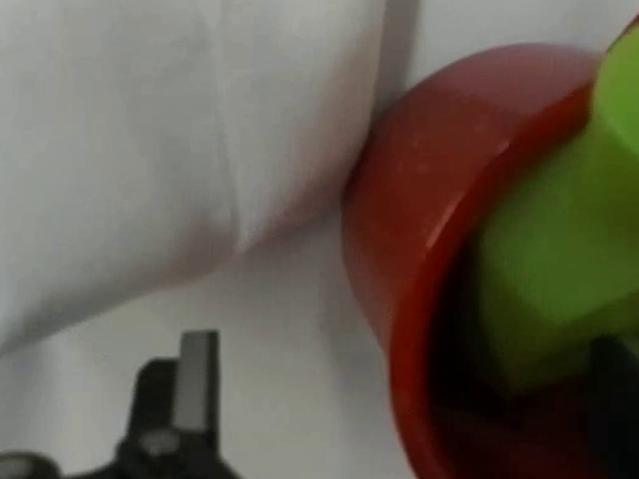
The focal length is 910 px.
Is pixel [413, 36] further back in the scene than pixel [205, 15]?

yes

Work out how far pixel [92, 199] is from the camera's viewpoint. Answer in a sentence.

I'd estimate 15.3 centimeters.

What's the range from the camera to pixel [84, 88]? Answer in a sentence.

Its depth is about 15.3 centimeters.

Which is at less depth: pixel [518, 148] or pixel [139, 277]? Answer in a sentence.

Pixel [518, 148] sits closer.

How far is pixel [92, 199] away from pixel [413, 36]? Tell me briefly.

Estimated: 8.9 centimeters.

